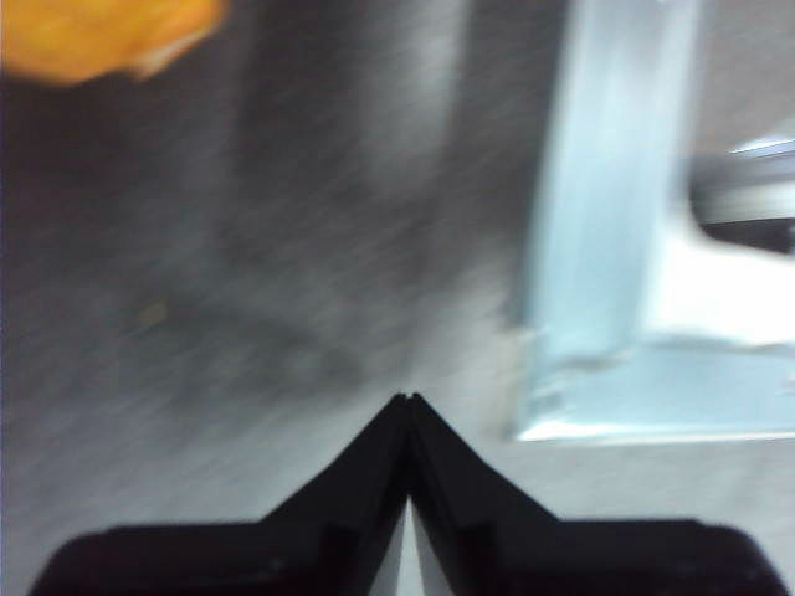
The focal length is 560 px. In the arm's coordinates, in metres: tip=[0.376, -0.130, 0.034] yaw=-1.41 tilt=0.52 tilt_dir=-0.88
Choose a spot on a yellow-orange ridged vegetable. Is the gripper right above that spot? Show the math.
Yellow-orange ridged vegetable: at (98, 31)
Where the gripper would land: (371, 407)
Gap right in the picture ≈ -0.055 m
Gap up in the picture ≈ 0.072 m
Picture right, in the arm's axes = (cos(yaw), sin(yaw)) = (cos(-1.41), sin(-1.41)) = (0.160, -0.987)
Picture up, in the arm's axes = (-sin(yaw), cos(yaw)) = (0.987, 0.160)
Move = gap right × picture right + gap up × picture up = -0.055 × (0.160, -0.987) + 0.072 × (0.987, 0.160) = (0.062, 0.066) m
Goal = tip + move = (0.376, -0.130) + (0.062, 0.066) = (0.438, -0.064) m
Length of the move = √(0.062² + 0.066²) = 0.091 m
Lined up (within 0.02 m)? 0.091 ≥ 0.02, so no
